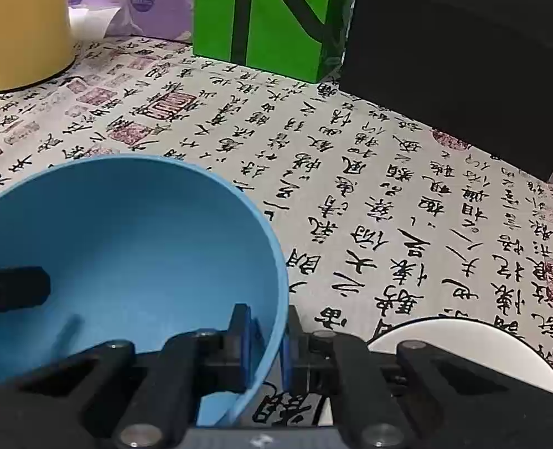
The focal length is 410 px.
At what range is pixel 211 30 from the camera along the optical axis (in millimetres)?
471

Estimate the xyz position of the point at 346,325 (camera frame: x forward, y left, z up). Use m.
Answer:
(0.225, -0.039, -0.057)

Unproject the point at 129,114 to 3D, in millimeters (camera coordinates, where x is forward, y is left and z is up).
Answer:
(374, 143, 107)

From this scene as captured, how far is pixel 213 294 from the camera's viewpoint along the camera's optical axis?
18.1 cm

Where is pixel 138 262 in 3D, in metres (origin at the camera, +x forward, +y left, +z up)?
(0.194, 0.068, -0.019)

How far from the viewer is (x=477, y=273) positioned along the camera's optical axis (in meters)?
0.264

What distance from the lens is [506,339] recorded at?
155 millimetres

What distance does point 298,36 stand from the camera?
1.419 ft

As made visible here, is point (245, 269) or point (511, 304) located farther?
point (511, 304)

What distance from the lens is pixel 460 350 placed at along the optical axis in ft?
0.517

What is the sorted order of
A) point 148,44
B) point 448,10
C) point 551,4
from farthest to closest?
point 148,44 → point 448,10 → point 551,4

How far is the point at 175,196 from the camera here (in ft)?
0.601

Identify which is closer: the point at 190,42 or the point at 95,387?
the point at 95,387

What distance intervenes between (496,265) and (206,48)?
420 millimetres

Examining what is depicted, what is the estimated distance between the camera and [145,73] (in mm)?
442

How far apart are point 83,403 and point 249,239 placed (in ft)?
0.356

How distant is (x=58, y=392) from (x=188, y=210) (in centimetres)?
12.3

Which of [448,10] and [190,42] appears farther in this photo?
[190,42]

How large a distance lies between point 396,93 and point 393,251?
0.220 metres

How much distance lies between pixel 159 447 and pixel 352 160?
319 mm

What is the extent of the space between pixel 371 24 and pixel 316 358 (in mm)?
386

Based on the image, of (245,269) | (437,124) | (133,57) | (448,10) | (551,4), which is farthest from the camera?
(133,57)

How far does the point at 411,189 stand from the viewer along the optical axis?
327 mm
